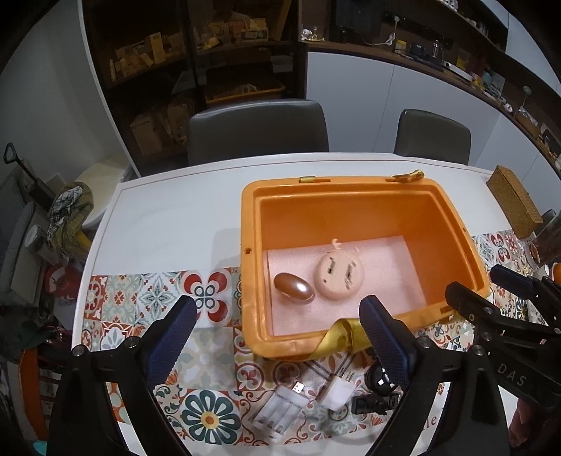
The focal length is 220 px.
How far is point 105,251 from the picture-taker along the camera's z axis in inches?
14.73

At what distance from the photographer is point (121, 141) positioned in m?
0.742

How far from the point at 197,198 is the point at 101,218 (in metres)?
0.761

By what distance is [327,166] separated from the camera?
19.40 inches

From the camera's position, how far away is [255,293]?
18.1cm

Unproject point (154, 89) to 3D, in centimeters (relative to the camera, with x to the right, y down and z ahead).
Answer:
(-71.9, -86.5, 87.3)

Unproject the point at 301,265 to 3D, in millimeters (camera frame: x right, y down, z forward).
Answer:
(38, 42, 340)

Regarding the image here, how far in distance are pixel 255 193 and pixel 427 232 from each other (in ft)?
0.885

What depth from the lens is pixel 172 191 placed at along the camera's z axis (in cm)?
46.3

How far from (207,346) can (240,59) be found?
4.326ft

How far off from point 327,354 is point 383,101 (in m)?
1.012

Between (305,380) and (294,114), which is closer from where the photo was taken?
(305,380)

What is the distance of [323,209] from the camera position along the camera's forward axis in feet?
0.925

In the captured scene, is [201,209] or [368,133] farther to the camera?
[368,133]

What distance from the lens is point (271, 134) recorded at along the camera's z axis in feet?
1.703

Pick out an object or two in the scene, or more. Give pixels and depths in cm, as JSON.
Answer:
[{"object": "orange bin", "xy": [250, 224], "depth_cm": 22.0}, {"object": "pink foam", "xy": [385, 280], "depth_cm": 31.8}, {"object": "metallic egg", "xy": [293, 288], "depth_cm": 27.6}, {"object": "small white plug", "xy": [336, 391], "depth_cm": 22.3}, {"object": "white charger", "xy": [279, 412], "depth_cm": 22.2}]

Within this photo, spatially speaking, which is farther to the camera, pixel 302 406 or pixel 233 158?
pixel 233 158

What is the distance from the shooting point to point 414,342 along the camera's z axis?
0.067 metres
